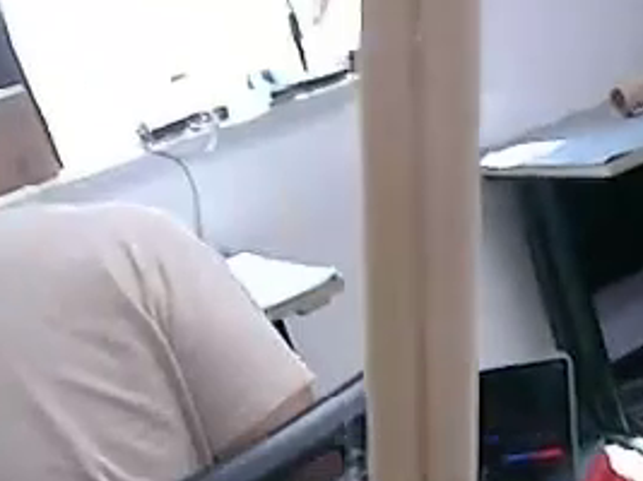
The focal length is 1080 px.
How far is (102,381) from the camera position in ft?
2.741

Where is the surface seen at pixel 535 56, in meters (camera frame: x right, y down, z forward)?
(0.544, -0.469, 2.761)

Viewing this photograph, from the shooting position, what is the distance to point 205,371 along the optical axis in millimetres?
857

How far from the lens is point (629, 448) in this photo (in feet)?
8.024

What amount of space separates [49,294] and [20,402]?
0.085 metres

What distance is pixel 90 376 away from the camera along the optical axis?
83.4cm

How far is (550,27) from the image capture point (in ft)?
9.064

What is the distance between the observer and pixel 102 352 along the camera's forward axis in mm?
843

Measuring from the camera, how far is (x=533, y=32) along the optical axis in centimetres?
275.4

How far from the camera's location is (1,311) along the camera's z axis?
0.838 m

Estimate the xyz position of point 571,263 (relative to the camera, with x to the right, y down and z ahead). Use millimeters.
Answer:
(592, 52, 2535)

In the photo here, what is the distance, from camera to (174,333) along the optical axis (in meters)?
0.861

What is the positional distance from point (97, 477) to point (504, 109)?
2.106 meters

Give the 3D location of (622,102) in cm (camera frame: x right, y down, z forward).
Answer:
(73.7, -34.3, 263.8)
